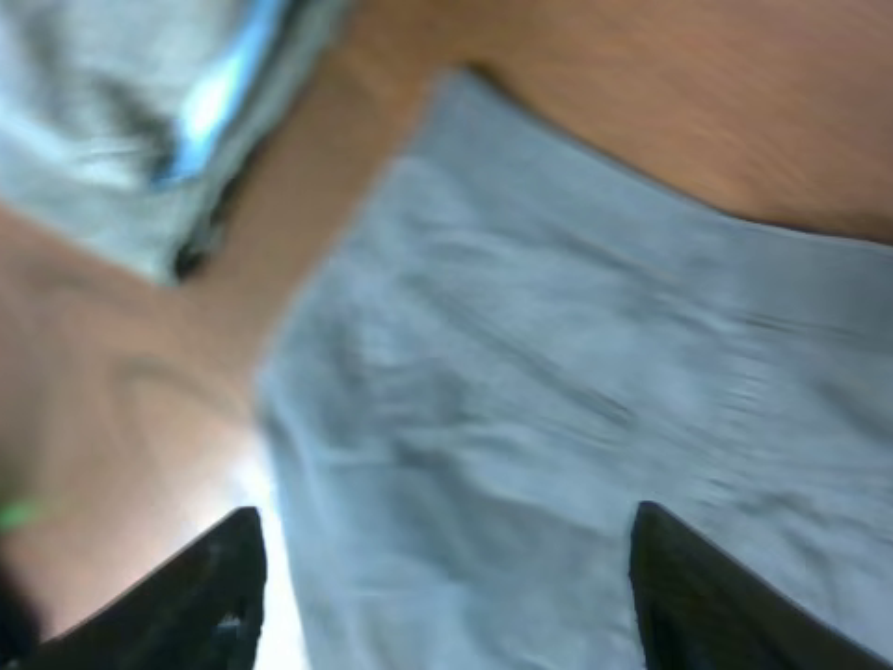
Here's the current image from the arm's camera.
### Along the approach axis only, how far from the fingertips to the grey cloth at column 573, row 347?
It's 0.196 metres.

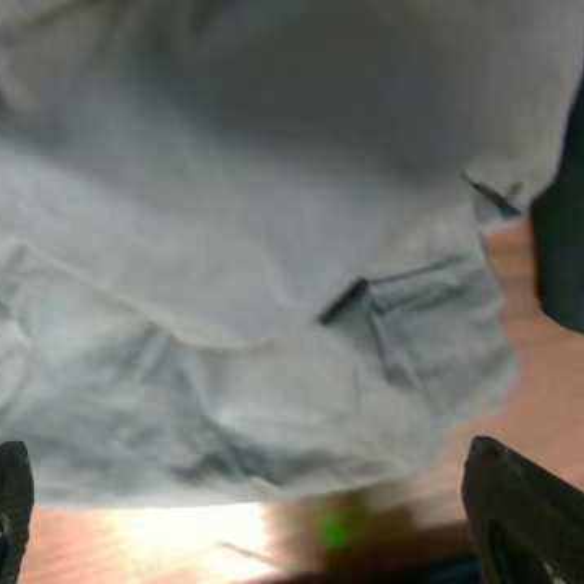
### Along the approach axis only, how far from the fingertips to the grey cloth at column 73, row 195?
It's 0.154 metres.

